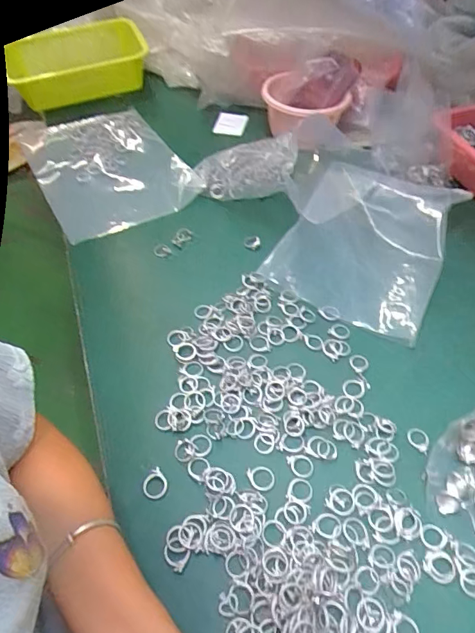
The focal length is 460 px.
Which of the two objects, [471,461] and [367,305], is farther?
[367,305]

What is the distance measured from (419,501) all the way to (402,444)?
0.057m

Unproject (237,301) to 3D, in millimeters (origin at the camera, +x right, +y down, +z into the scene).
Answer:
(0, -19, 585)

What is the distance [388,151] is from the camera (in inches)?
31.30

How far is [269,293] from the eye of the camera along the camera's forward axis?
23.42 inches

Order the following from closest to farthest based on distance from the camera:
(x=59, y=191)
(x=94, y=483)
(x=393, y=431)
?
1. (x=94, y=483)
2. (x=393, y=431)
3. (x=59, y=191)

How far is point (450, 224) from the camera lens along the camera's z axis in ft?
2.103

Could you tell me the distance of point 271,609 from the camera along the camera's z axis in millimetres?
366

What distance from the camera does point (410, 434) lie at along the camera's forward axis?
476 millimetres

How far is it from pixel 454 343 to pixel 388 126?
0.467m

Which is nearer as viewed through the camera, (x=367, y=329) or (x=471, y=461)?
(x=471, y=461)

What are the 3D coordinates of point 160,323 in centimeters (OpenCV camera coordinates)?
(-10.2, 0.9, 60.5)

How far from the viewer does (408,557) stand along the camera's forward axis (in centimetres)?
39.8

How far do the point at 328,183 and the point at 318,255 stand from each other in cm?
13.6

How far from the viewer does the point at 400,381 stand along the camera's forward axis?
519 millimetres

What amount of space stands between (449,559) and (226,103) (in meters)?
0.866

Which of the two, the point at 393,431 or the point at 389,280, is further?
the point at 389,280

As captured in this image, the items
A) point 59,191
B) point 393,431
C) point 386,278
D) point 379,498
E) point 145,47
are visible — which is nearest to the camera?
point 379,498

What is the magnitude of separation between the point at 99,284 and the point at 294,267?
275mm

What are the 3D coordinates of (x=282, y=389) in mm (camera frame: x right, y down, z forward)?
(50, 80, 503)

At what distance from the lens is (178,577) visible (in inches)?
15.20

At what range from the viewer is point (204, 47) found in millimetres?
902

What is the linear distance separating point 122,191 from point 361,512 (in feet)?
1.949
